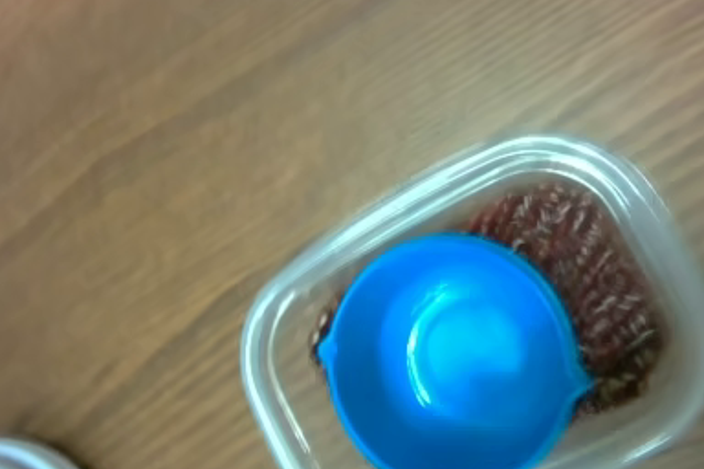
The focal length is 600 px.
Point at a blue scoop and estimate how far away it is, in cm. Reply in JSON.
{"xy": [450, 347], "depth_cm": 23.0}
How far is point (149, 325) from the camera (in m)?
0.321
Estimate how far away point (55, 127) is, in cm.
33.0
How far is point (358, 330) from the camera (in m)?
0.224
